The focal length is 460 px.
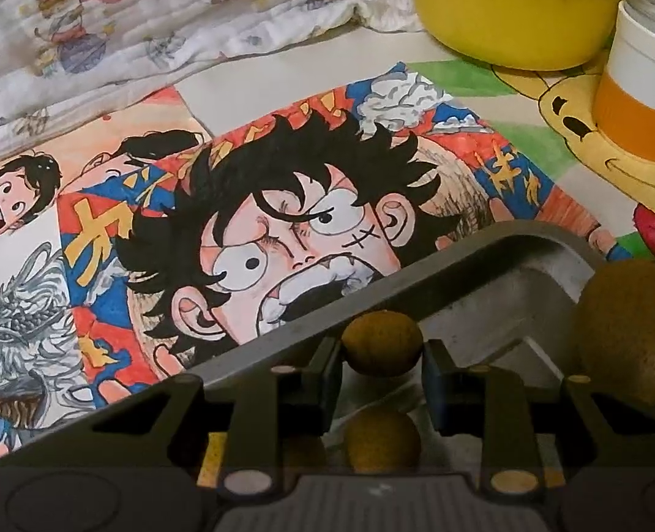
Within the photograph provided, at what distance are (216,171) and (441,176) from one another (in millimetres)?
135

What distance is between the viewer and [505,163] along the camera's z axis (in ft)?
0.795

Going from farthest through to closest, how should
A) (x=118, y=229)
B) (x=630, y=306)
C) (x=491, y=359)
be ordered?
(x=118, y=229)
(x=491, y=359)
(x=630, y=306)

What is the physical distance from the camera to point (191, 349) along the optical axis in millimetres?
202

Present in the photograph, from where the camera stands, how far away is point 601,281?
150 millimetres

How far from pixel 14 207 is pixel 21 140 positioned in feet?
0.190

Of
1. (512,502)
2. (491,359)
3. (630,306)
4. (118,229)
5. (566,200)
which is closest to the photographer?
(512,502)

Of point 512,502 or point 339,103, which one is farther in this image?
point 339,103

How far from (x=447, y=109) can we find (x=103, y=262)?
230 mm

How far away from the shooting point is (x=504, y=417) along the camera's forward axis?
0.270 ft

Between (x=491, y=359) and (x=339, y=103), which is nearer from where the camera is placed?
(x=491, y=359)

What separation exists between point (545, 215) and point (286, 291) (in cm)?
14.1

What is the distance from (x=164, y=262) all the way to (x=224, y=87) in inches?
6.67

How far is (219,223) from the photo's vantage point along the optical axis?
24.5cm

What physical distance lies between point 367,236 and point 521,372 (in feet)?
0.334

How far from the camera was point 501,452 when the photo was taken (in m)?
0.070

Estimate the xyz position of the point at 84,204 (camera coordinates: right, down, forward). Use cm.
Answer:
(-15.5, -3.6, 25.5)

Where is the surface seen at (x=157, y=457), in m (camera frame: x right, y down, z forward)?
(-0.029, 0.032, 0.067)

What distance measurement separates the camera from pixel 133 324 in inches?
8.26

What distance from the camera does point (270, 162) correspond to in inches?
10.61

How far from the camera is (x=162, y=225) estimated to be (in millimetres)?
246

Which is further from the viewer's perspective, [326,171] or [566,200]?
[326,171]

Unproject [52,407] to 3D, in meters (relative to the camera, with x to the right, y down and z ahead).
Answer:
(-0.134, 0.069, 0.183)
